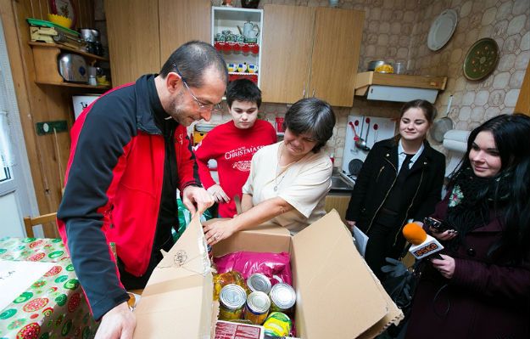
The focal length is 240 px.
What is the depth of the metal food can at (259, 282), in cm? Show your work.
Edge pixels: (246, 283), (271, 283)
Physical span ≈ 8.3 cm
Apparent span = 271 − 246 = 25 px
Depth = focal length × physical span / apparent span = 240 × 8.3 / 25 = 79.7 cm
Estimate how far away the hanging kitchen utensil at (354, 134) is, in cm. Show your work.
Edge pixels: (351, 120), (355, 148)
Physical span ≈ 32.9 cm
Apparent span = √((355 − 351)² + (148 − 120)²) = 28 px
Depth = focal length × physical span / apparent span = 240 × 32.9 / 28 = 282.0 cm
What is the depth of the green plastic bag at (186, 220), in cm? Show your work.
Edge pixels: (181, 198), (174, 241)
Physical span ≈ 29.2 cm
Apparent span = √((181 − 174)² + (241 − 198)²) = 44 px
Depth = focal length × physical span / apparent span = 240 × 29.2 / 44 = 159.3 cm
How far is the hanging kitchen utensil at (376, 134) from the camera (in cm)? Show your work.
Edge pixels: (375, 123), (375, 142)
Physical span ≈ 21.7 cm
Apparent span = 142 − 123 = 19 px
Depth = focal length × physical span / apparent span = 240 × 21.7 / 19 = 274.1 cm
